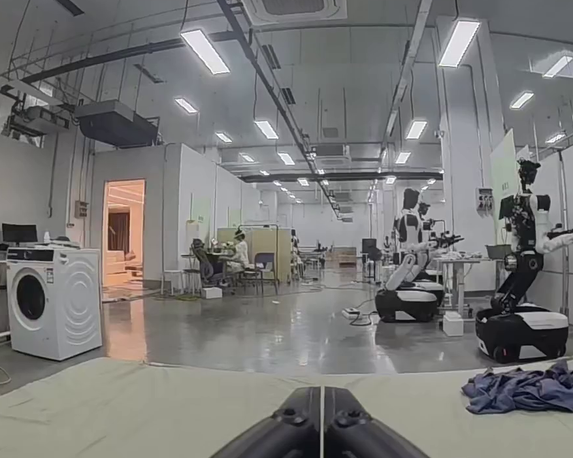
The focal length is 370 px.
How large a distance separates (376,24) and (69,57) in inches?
249.80

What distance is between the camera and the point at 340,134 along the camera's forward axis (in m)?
8.211

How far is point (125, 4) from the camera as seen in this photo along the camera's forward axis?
5.452 meters

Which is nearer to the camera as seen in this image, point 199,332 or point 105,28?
point 199,332

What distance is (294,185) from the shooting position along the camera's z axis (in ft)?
26.035

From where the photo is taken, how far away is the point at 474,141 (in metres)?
5.893

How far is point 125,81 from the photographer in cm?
713.4

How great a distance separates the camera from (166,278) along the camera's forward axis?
690.7cm

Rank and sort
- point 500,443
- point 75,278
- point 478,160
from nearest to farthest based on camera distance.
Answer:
point 500,443 → point 75,278 → point 478,160

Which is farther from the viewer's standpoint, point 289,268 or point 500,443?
point 289,268

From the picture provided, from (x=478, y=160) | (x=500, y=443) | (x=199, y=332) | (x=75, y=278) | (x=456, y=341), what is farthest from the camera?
(x=478, y=160)

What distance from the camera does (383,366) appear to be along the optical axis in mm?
2559

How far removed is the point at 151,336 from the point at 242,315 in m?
1.520

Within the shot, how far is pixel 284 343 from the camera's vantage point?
10.999 feet

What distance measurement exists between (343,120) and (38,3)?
687.3 cm

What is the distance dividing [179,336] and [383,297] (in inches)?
90.23

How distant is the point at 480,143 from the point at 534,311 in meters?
4.344

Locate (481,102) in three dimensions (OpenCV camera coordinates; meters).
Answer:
(3.488, -2.337, 5.855)

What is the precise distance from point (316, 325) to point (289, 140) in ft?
16.802

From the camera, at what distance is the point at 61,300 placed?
7.778 feet

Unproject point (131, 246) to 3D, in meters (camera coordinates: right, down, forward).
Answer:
(-3.174, 0.352, 7.209)

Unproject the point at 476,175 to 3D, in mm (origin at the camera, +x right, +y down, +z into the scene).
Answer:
(3289, -950, 5838)

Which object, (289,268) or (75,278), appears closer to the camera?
(75,278)
